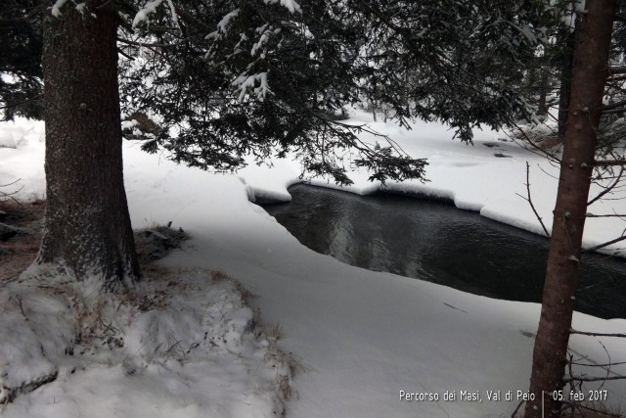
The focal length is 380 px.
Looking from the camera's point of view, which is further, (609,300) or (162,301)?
(609,300)

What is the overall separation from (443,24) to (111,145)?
12.8ft

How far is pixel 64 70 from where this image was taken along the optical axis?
365 centimetres

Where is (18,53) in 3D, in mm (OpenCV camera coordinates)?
(-4752, -2506, 6137)

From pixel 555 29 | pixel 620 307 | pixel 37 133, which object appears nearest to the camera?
pixel 555 29

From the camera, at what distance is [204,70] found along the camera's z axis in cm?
586

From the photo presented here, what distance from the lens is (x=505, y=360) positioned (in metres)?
4.62

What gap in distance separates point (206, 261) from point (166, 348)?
2813mm

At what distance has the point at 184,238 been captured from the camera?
24.1ft

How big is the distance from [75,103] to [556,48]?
4.75m

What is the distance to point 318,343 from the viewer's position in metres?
4.36

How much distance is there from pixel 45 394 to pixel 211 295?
75.4 inches

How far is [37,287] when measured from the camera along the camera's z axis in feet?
12.0

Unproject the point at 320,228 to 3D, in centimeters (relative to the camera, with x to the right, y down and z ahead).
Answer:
(27, 71, 1383)

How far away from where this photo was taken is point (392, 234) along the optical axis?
13461 millimetres

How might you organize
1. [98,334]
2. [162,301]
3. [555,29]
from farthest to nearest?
[555,29]
[162,301]
[98,334]

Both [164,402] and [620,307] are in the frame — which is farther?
[620,307]

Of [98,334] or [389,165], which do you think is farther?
[389,165]

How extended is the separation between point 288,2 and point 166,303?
10.3 ft

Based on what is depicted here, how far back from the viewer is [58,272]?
12.7 ft

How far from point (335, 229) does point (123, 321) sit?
1049cm

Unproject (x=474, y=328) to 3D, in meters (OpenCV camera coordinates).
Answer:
(2.32, 1.71, 5.45)

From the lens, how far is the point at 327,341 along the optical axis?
14.6 ft
